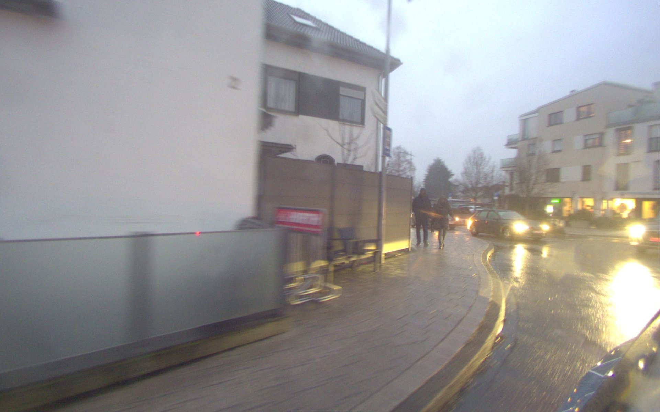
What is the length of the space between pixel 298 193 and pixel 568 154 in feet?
135

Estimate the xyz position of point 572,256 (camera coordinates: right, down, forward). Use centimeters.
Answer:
(757, 160, 1046)

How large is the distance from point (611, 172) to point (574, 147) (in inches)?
171

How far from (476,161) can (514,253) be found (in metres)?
33.4

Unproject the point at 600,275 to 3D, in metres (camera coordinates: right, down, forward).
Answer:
(6.01, 1.54, 7.48)

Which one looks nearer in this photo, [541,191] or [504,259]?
[504,259]

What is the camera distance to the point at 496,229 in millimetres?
16901

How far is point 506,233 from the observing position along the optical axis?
52.9 feet

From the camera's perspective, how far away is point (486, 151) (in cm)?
4048

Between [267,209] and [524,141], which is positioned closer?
[267,209]

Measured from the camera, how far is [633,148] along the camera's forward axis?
31307 mm

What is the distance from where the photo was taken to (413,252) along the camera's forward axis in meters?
8.83

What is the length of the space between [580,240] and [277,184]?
616 inches

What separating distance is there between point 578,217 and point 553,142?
44.1 ft

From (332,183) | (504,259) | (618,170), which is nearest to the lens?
(332,183)

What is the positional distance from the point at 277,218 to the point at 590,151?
1599 inches

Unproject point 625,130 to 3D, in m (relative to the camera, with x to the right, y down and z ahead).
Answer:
(28.43, -6.55, 32.36)

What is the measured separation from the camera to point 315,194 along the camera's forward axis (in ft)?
20.2

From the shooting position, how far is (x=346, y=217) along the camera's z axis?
6980 millimetres

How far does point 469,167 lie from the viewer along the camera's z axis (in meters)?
40.4

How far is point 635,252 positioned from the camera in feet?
38.8

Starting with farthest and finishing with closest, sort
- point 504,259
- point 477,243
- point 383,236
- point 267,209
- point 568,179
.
point 568,179 > point 477,243 > point 504,259 > point 383,236 > point 267,209

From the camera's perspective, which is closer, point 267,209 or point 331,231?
point 267,209
